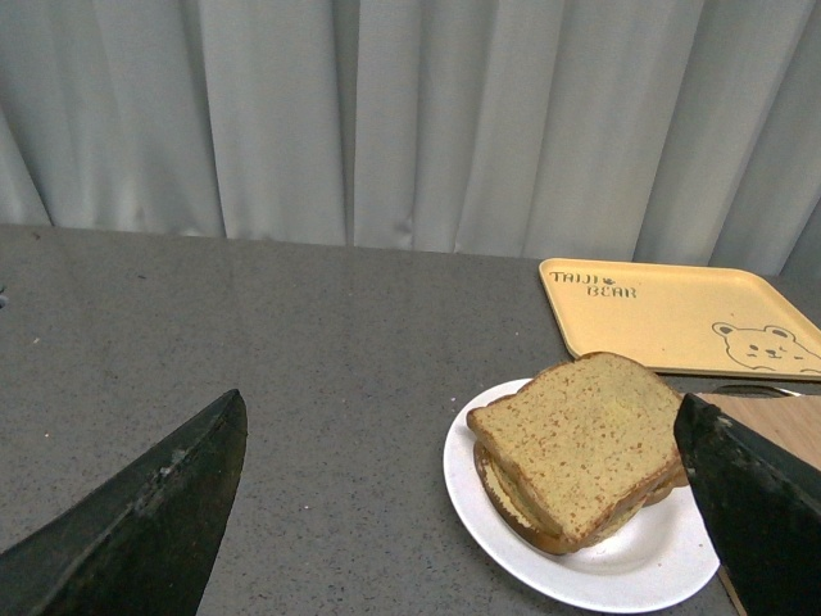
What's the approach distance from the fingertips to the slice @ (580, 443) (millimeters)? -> Something like 187 mm.
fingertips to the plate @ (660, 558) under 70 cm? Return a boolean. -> True
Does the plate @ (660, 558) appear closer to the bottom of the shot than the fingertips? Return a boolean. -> True.
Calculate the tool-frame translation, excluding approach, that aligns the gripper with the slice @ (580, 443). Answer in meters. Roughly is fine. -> Move the gripper 0.11 m right and 0.19 m down.
